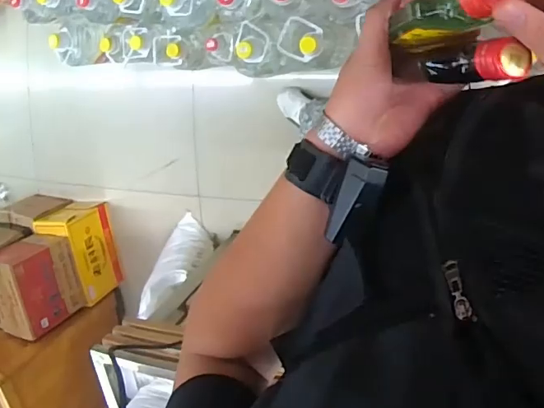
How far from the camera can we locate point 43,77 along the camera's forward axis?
178.2cm

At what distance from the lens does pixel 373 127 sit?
38.8cm

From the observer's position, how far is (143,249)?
5.910 feet

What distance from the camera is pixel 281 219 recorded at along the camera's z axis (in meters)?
0.426

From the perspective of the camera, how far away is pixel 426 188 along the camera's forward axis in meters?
0.350

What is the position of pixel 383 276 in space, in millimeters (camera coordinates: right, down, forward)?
(71, 47, 320)

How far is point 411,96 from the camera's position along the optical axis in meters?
0.396

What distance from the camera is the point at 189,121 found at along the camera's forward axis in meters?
1.612

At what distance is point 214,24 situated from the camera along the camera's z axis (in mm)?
1326

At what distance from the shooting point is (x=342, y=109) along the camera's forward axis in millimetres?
388

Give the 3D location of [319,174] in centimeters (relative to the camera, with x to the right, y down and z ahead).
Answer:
(3.8, -2.3, 39.4)
